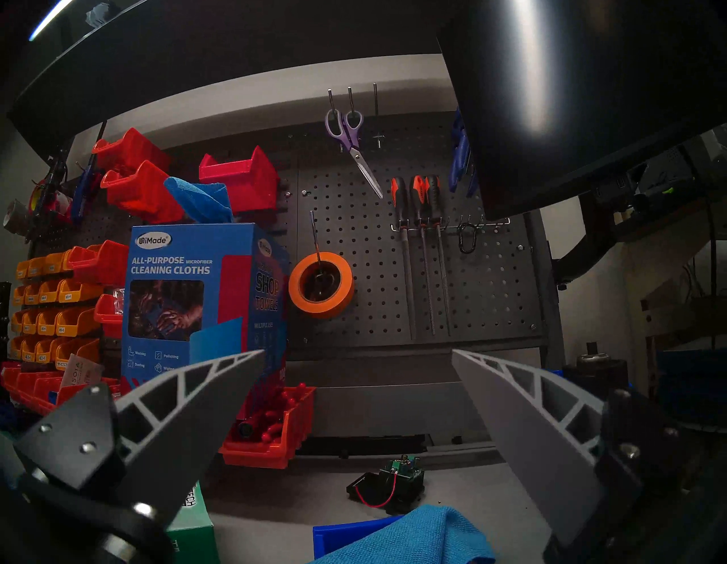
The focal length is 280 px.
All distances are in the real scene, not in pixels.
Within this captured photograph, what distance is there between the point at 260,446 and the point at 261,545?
0.119m

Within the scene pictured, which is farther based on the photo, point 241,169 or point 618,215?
point 618,215

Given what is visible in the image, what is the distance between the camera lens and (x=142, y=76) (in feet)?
1.878

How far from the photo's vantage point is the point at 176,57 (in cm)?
54.9

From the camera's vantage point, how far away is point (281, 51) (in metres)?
0.588

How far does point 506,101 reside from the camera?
31.8cm

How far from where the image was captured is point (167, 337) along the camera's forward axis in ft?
1.033

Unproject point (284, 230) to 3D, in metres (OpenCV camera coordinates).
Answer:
(-0.153, -0.101, 0.562)

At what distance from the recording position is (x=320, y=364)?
19.79 inches

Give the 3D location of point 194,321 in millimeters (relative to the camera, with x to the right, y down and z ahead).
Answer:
(-198, 50, 318)

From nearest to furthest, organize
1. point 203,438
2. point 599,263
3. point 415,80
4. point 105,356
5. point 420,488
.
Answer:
point 203,438, point 420,488, point 105,356, point 599,263, point 415,80

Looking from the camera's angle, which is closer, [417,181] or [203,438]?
[203,438]

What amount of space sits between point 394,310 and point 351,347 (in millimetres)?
104

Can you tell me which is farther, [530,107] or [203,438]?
[530,107]

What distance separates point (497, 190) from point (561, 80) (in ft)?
0.484

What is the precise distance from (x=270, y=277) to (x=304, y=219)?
0.207m

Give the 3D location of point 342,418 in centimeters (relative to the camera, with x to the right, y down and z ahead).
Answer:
(-2.8, 23.1, 44.8)

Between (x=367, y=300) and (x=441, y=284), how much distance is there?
14.0cm

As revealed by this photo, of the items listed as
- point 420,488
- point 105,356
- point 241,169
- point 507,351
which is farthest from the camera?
point 105,356

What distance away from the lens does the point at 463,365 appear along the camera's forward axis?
0.101 m

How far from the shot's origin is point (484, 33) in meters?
0.327

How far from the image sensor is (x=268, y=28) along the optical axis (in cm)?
52.1

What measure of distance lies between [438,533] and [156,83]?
1.043 metres
